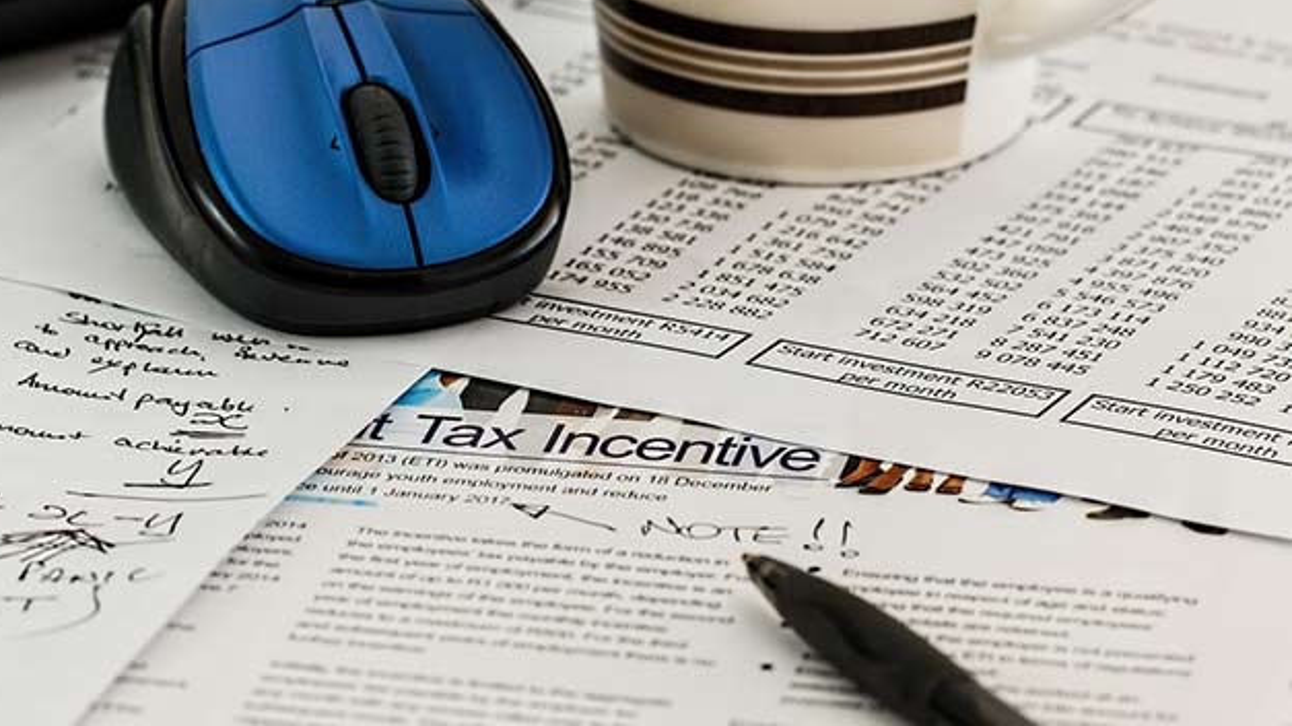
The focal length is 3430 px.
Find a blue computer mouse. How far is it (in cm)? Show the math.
Location: (336, 139)
Opposite edges: (126, 31), (555, 246)
Apparent span = √((555 − 126)² + (246 − 31)²) = 480 px
True span ≈ 6.8 cm
Distance from the camera = focal length × true span / apparent span = 3430 × 6.8 / 480 = 48.6 cm
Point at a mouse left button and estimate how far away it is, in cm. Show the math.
Location: (293, 145)
Opposite edges: (235, 40), (361, 269)
Apparent span = √((361 − 235)² + (269 − 40)²) = 261 px
True span ≈ 3.7 cm
Distance from the camera = focal length × true span / apparent span = 3430 × 3.7 / 261 = 48.6 cm
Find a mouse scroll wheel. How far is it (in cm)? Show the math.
Location: (386, 143)
Opposite edges: (363, 85), (409, 201)
Apparent span = √((409 − 363)² + (201 − 85)²) = 125 px
True span ≈ 1.7 cm
Distance from the camera = focal length × true span / apparent span = 3430 × 1.7 / 125 = 46.6 cm
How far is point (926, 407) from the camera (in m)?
0.462
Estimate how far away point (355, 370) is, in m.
0.475
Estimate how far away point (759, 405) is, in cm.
46.3
